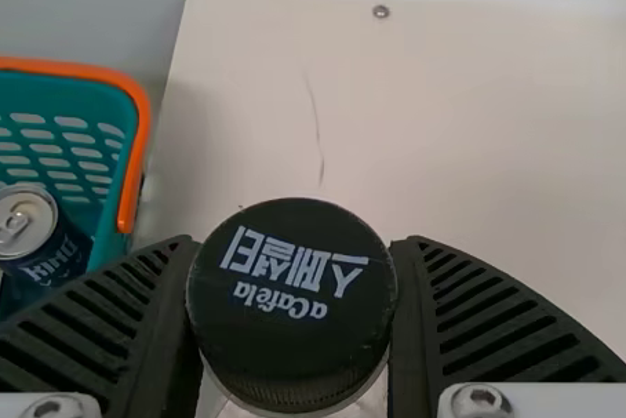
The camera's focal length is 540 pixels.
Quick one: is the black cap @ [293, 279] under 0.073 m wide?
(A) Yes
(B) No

(A) Yes

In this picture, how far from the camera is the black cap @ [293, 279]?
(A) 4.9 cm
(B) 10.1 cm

(B) 10.1 cm

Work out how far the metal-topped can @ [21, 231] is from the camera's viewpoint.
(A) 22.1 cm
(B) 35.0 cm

(B) 35.0 cm

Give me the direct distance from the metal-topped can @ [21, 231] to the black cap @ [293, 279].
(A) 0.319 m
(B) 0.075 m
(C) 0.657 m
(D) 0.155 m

(A) 0.319 m

